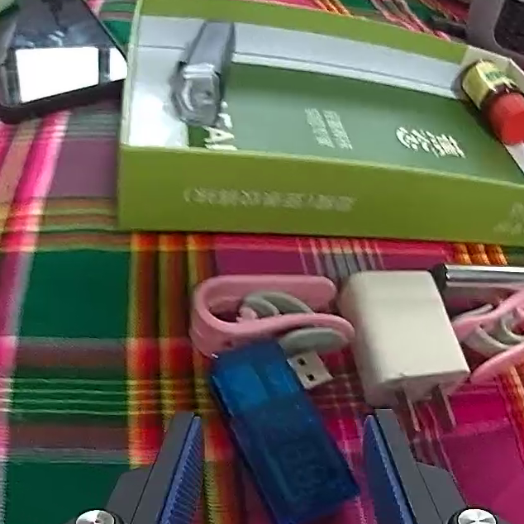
The blue USB stick width (centimeters)? Tell me briefly.
My estimate is 2.3 cm.
Can you tell how far the red cap is from the camera (centimeters)? Tell me briefly.
About 26.1 cm.
Which one's nearer, the black phone or the white adapter @ (407, 349)? Tell me briefly.
Going with the white adapter.
